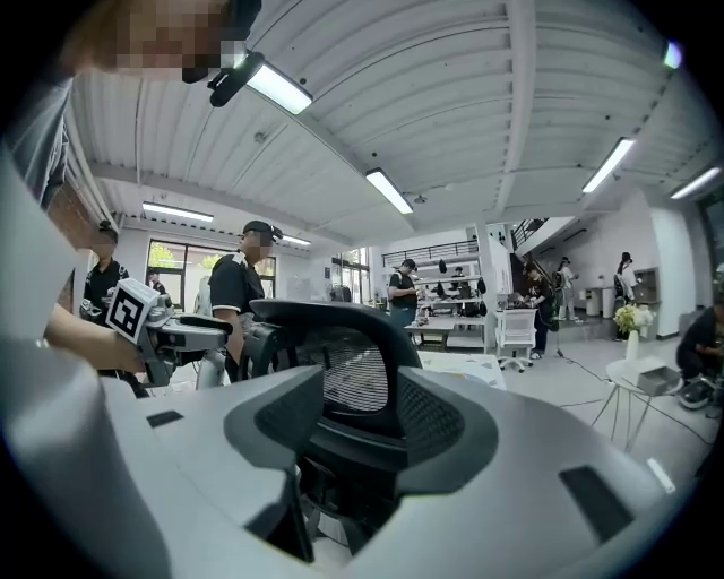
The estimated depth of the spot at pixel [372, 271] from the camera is 5851 millimetres.
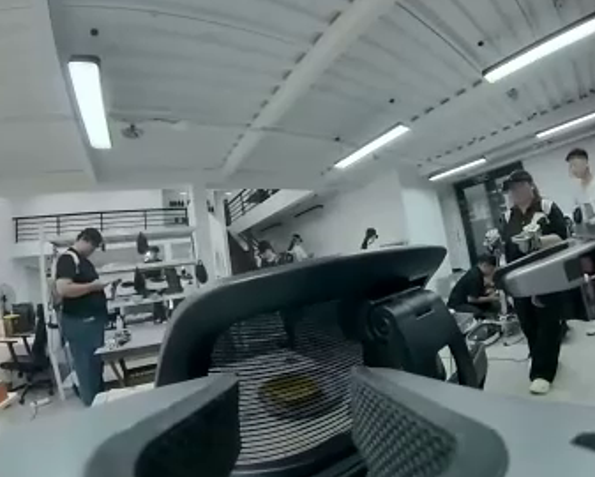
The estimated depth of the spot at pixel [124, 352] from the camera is 1952 millimetres.
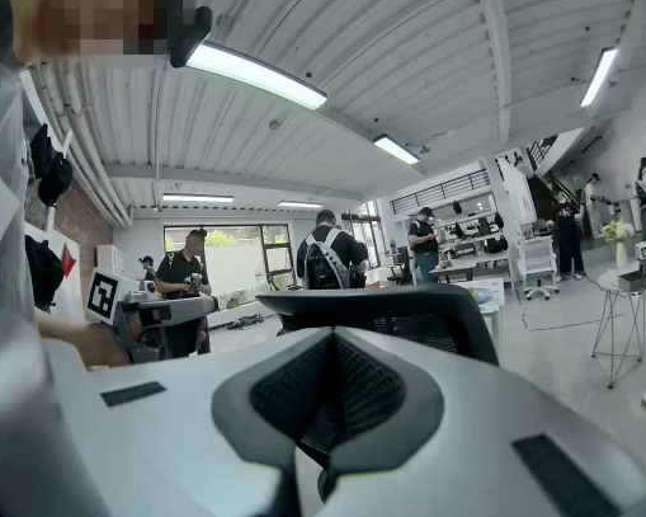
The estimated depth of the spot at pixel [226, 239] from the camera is 4891 millimetres.
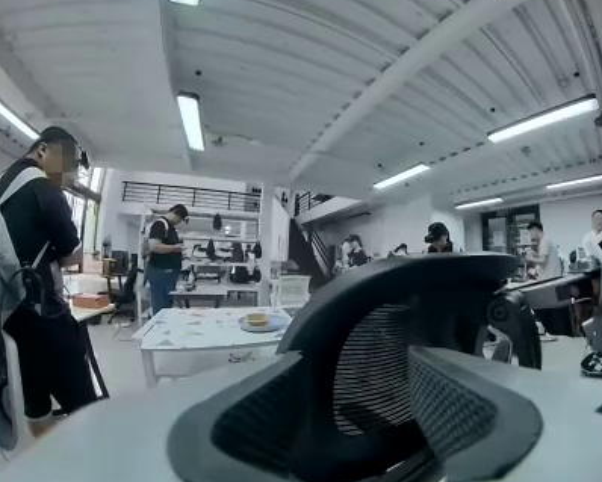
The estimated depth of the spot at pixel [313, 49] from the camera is 1610 millimetres.
